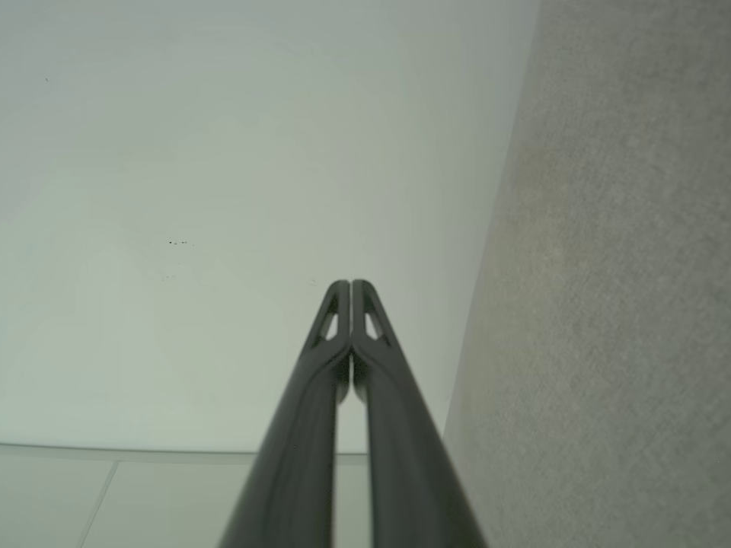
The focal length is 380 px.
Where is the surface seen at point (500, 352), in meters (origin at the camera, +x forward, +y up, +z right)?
(0.339, -0.070, 0.121)

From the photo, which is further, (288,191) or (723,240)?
(288,191)

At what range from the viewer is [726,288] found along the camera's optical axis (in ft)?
0.45

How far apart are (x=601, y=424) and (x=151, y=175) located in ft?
1.84

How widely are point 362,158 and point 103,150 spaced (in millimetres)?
354

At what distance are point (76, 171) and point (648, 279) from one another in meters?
0.64

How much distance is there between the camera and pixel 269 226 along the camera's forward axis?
0.54 metres

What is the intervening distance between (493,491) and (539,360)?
16.7 centimetres

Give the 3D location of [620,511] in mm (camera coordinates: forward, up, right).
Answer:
(190, -121, 130)

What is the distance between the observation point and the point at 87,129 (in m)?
0.47

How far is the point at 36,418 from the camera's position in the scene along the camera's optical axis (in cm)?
72.1

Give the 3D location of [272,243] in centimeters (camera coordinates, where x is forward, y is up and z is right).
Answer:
(55.7, 4.6, -14.2)

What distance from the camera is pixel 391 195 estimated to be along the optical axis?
0.53m

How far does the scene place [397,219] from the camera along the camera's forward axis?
1.808 ft

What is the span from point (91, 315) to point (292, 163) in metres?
0.44

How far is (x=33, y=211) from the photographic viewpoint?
1.680ft

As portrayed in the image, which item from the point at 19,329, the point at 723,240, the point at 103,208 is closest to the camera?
the point at 723,240

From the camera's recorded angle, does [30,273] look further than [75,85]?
Yes

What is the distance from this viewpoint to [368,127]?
1.593 feet

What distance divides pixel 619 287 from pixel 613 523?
12.5 centimetres

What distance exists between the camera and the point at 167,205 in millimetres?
517

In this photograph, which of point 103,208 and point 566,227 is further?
point 103,208

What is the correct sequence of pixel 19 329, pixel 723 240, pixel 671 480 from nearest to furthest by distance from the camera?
pixel 723 240 → pixel 671 480 → pixel 19 329
